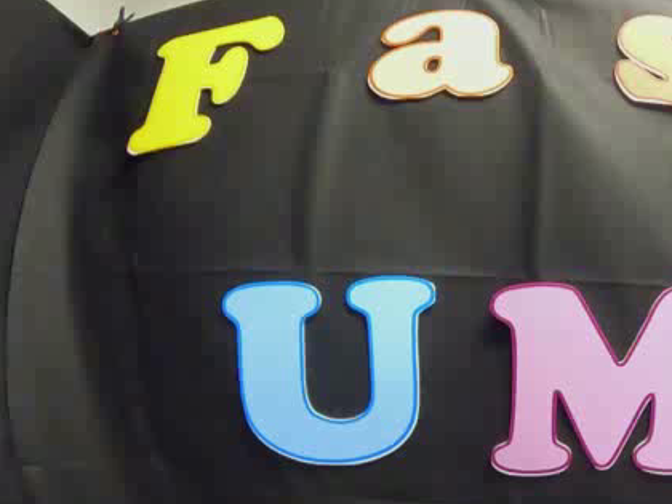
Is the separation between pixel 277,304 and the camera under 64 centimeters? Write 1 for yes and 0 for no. 0
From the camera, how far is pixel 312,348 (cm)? 78.0 centimeters from the camera.
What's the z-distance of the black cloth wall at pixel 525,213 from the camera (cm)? 71.7 centimeters or so.
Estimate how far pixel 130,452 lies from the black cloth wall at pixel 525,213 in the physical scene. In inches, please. Somewhere around 33.0 inches.
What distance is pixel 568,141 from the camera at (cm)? 71.8 centimeters.
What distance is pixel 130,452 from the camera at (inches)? It's 33.7 inches away.
